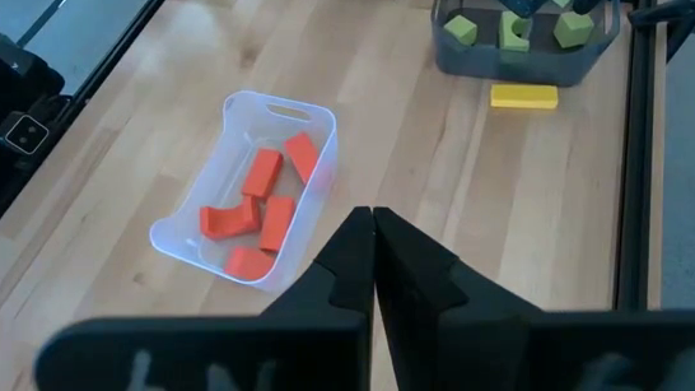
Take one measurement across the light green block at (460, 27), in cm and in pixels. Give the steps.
Real size ≈ 4.1 cm
Endpoints: (451, 19), (475, 40)
Size in the image = √((475 - 451)² + (40 - 19)²) = 32 px
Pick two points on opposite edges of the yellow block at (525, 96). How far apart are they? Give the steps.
Real size ≈ 7.4 cm
Endpoints: (490, 95), (556, 97)
Size in the image = √((556 - 490)² + (97 - 95)²) = 66 px
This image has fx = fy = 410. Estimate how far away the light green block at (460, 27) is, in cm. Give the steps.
Distance = focal length × real size / size in the image = 410 × 4.1 / 32 = 52.5 cm
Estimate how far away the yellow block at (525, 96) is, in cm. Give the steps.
Distance = focal length × real size / size in the image = 410 × 7.4 / 66 = 46.0 cm
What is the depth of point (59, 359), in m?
0.035
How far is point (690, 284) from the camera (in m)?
1.060
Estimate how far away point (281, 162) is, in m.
0.504
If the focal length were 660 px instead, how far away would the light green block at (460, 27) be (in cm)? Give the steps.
Distance = focal length × real size / size in the image = 660 × 4.1 / 32 = 84.6 cm
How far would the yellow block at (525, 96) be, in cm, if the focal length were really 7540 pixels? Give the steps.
Distance = focal length × real size / size in the image = 7540 × 7.4 / 66 = 845.4 cm
